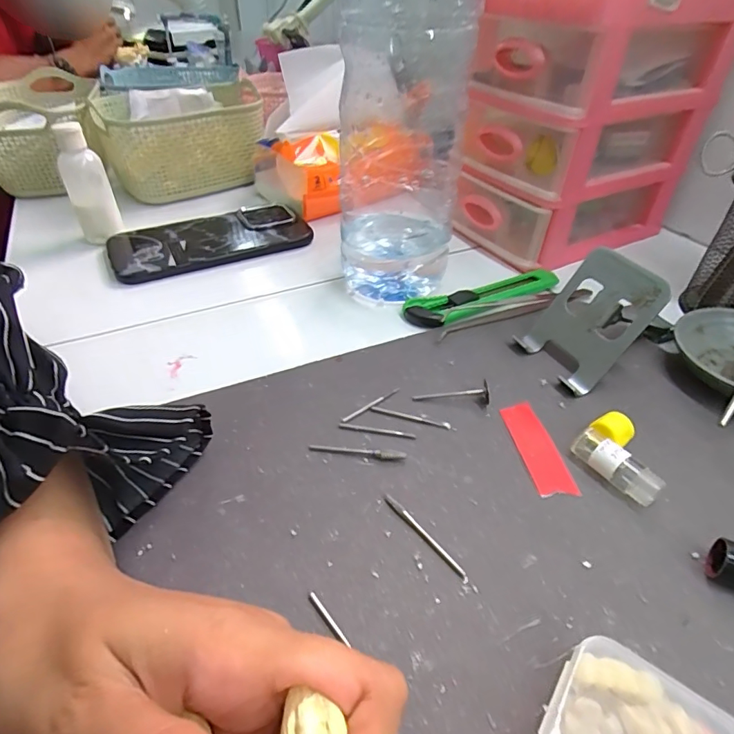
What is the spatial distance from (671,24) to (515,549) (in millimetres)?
353

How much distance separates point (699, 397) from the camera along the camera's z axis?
29.3 centimetres

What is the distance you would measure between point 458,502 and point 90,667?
0.528ft

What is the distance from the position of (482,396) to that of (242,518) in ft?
0.494

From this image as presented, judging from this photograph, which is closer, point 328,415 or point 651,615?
point 651,615

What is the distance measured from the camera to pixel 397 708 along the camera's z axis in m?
0.112

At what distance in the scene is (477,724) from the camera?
165mm

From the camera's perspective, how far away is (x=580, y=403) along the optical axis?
0.925ft

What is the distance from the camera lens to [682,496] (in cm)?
23.5

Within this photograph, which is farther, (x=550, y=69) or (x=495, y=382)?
(x=550, y=69)

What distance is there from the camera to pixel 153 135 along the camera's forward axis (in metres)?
0.440

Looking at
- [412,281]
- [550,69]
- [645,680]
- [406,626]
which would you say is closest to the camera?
[645,680]

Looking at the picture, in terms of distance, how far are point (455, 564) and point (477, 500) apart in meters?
0.036

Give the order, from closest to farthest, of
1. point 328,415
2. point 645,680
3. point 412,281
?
point 645,680 < point 328,415 < point 412,281

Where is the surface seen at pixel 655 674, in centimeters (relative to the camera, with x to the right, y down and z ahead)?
(9.8, 10.5, 16.1)

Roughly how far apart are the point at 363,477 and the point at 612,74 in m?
0.307

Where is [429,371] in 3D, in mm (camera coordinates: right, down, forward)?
(40, 3, 303)

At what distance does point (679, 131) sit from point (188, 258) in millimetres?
425

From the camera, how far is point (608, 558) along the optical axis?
0.211m

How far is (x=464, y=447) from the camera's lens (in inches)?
10.19

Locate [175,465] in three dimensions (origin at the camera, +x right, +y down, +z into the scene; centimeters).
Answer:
(-9.8, 5.1, 24.3)

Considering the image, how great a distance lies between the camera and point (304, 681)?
0.113 meters

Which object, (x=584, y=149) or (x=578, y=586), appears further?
(x=584, y=149)
